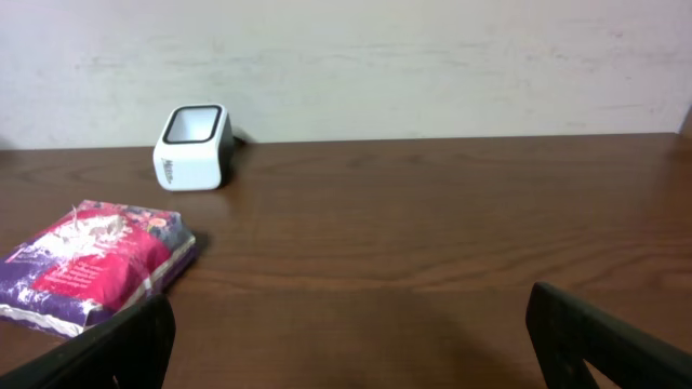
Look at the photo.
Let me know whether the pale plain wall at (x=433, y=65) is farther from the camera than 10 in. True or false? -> True
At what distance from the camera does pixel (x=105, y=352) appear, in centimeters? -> Approximately 6.8 cm
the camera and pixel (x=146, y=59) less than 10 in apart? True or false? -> False
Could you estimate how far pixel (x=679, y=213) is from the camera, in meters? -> Approximately 0.404 m
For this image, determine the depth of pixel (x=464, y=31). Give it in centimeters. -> Approximately 51.3 cm
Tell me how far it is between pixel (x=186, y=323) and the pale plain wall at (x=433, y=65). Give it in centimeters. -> Approximately 47.7 cm
